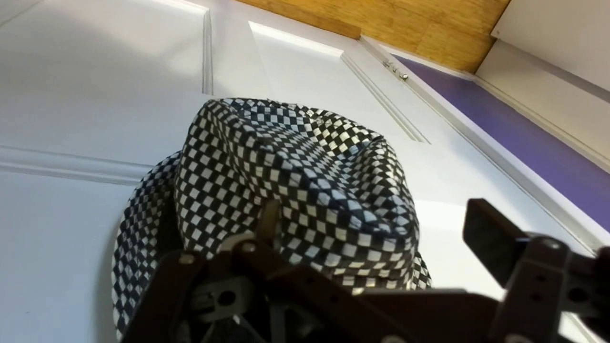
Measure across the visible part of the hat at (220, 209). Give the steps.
Actual span ~ 19.1 cm
Edge pixels: (119, 226), (405, 180)
Apparent span = sqrt((405 - 119)**2 + (226 - 180)**2) = 290 px
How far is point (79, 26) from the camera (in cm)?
54.7
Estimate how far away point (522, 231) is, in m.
0.13
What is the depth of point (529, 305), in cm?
8.1
